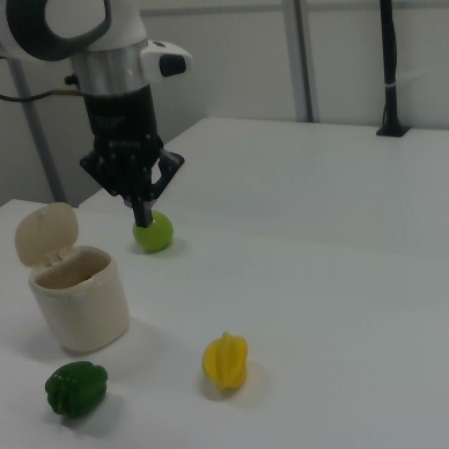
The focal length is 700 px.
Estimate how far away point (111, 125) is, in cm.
78.5
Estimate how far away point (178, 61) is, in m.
0.791
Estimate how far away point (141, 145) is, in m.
0.820
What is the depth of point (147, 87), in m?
0.810
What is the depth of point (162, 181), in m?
0.839
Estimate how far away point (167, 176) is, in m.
0.834
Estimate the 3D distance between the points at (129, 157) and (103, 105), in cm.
7.2
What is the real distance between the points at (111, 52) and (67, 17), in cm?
8.2
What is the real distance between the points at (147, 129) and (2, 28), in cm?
19.9
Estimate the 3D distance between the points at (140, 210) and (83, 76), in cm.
18.1
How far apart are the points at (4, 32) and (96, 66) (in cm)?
11.2
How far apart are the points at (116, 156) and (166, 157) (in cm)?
5.8
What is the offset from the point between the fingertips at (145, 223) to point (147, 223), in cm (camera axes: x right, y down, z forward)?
0.5, 0.1, -0.9
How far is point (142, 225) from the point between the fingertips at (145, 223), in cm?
1.2
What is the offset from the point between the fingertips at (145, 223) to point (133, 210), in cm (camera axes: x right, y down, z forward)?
-1.0, -1.6, -2.1
